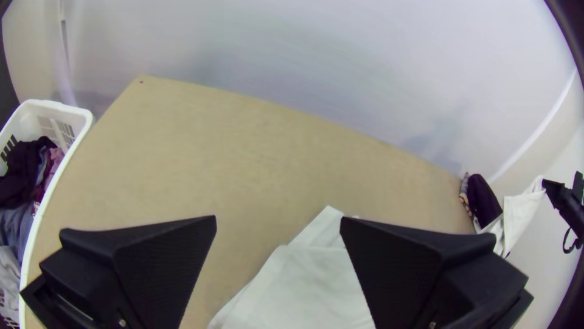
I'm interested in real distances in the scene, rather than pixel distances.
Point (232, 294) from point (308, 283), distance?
I get 3.8 inches.
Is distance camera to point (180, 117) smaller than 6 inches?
no
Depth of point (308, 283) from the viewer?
9.2 inches, roughly.
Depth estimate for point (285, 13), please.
I'd estimate 13.2 inches.
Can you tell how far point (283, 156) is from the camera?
13.5 inches from the camera.
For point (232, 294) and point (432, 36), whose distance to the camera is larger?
I'd go with point (432, 36).
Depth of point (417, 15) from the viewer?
Somewhere near 11.1 inches.
